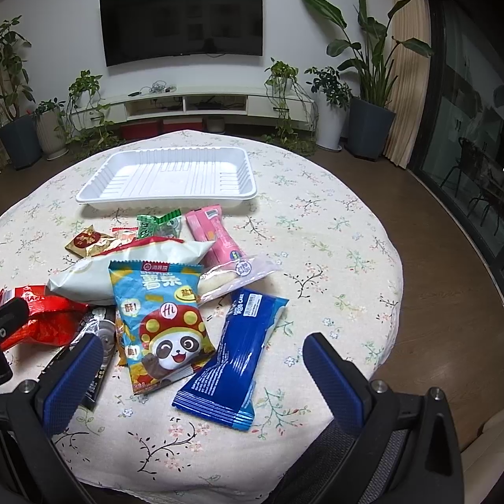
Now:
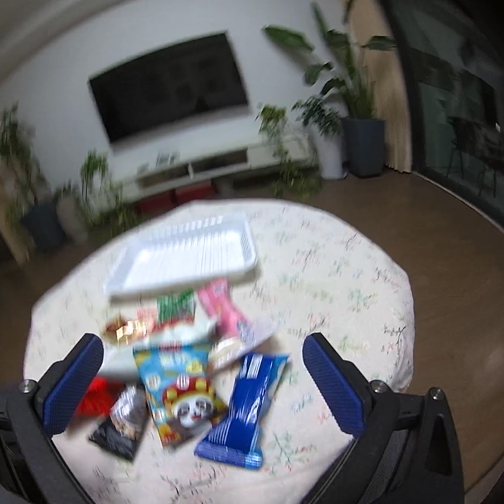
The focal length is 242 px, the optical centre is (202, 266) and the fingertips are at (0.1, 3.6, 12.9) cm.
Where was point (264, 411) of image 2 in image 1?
[258, 361]
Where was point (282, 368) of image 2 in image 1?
[279, 315]
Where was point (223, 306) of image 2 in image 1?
[216, 232]
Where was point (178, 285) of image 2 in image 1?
[164, 203]
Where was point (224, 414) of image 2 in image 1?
[210, 358]
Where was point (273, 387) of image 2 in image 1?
[268, 334]
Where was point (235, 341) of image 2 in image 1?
[228, 272]
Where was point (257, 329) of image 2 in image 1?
[254, 263]
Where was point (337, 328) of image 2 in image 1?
[335, 285]
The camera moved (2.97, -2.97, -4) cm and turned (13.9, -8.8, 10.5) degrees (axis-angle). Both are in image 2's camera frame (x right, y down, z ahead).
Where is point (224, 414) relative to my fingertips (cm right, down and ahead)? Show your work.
In image 1: (210, 358)
Lens distortion: large, but it has little effect on this depth
Corrected for the turn = (210, 358) rotated by (-13.9, 8.8, -10.5) degrees = (277, 429)
Shift in x = 277 - 224 = 53 px
Pixels from centre = 277 - 202 = 75 px
Depth = (focal length × move right - pixels from centre × move ahead) / shift = (242 × 2.97 - 75 × (-4)) / 53 = (718.74 - (-300)) / 53 = 1018.74 / 53 = 19.2 cm
Right of the camera ≈ 2.0 cm
Down from the camera ≈ 13.6 cm
From the fingertips = (right, down, depth) - fingertips = (2.0, 13.6, 19.2) - (0.1, 3.6, 12.9) = (1.9, 10.0, 6.3) cm
Between the fingers? no
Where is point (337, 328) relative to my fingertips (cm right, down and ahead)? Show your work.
In image 1: (335, 285)
Lens distortion: large, but it has little effect on this depth
Corrected for the turn = (335, 285) rotated by (-13.9, 8.8, -10.5) degrees = (402, 319)
Shift in x = 402 - 337 = 65 px
Pixels from centre = 402 - 202 = 200 px
Depth = (focal length × move right - pixels from centre × move ahead) / shift = (242 × 2.97 - 200 × (-4)) / 65 = (718.74 - (-800)) / 65 = 1518.74 / 65 = 23.4 cm
Right of the camera ≈ 15.1 cm
Down from the camera ≈ 7.0 cm
From the fingertips = (right, down, depth) - fingertips = (15.1, 7.0, 23.4) - (0.1, 3.6, 12.9) = (15.0, 3.4, 10.5) cm
Between the fingers? no
